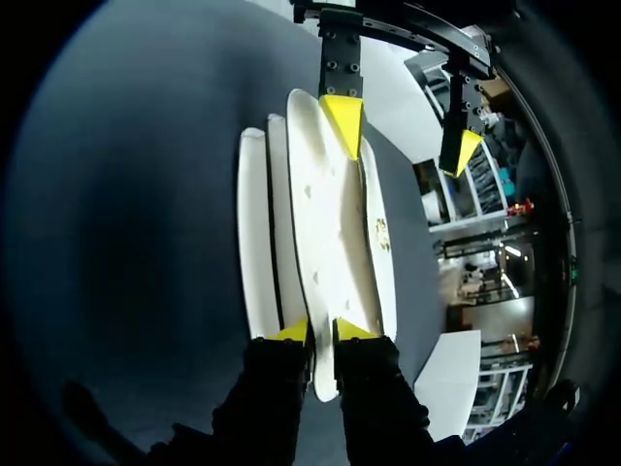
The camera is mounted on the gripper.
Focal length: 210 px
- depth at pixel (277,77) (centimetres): 20.1
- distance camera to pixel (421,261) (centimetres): 46.1
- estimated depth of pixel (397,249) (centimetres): 34.8
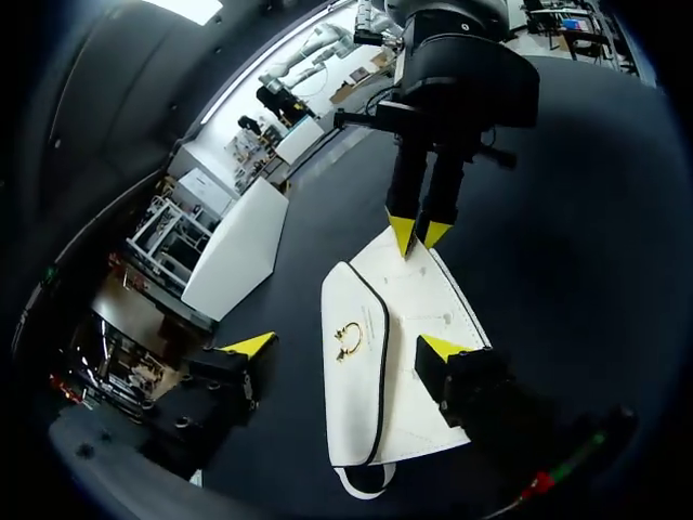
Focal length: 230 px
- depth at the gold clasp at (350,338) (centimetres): 18.4
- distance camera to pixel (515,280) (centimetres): 16.5
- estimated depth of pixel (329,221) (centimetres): 48.1
